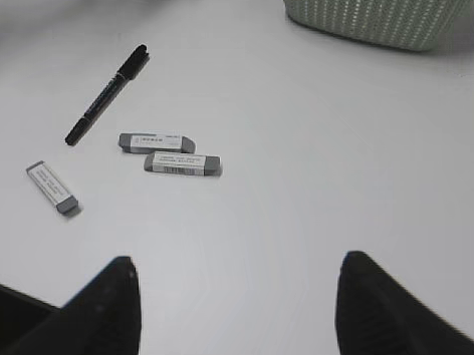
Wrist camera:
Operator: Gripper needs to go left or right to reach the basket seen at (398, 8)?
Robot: right
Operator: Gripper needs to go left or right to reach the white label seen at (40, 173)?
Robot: left
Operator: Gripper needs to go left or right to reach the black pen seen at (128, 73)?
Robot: left
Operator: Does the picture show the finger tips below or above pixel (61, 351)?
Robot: above
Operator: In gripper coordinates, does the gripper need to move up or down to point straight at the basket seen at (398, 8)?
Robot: up
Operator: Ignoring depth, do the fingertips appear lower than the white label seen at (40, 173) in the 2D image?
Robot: yes
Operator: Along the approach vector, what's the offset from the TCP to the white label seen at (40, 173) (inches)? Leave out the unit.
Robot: 10.8
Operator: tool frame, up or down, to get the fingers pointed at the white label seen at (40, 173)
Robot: down
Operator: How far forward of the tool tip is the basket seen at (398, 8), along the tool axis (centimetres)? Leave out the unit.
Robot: 39.5
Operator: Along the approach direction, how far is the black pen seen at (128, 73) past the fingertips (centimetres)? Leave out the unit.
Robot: 38.1
